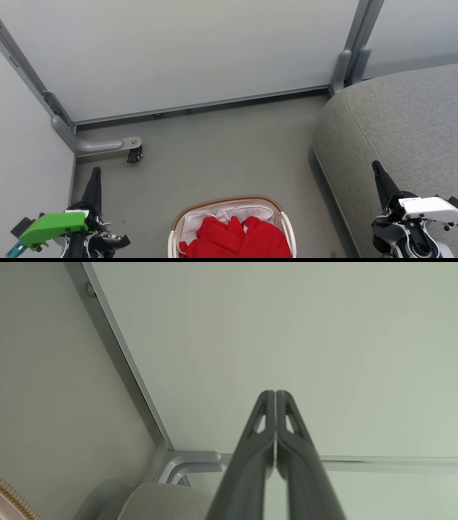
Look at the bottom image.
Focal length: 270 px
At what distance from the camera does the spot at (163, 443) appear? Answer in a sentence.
The depth is 1.054 m.
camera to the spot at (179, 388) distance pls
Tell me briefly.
Estimated at 0.766 m.
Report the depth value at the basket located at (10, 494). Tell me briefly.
About 0.369 m.
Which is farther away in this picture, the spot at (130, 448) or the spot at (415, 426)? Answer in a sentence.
The spot at (130, 448), it's more distant.
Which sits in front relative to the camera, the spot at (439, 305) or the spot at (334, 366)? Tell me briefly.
Should be the spot at (439, 305).
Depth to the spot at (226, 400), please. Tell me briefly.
Roughly 0.761 m.
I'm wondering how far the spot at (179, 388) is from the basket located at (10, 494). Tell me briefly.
Just about 0.446 m.
